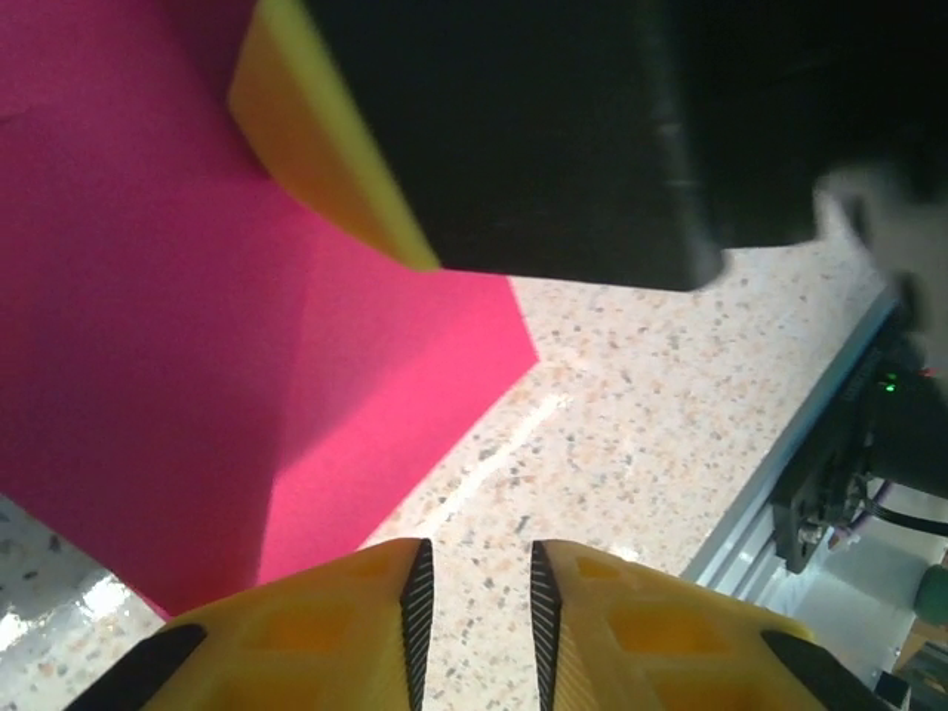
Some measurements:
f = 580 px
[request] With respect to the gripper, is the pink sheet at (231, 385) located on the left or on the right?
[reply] Easy: left.
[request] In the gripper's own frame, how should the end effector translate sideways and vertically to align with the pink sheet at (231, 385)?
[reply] Move the gripper 4.3 cm left and 2.3 cm up.
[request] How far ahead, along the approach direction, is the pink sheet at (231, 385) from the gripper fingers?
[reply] 1.7 cm in the pointing direction.
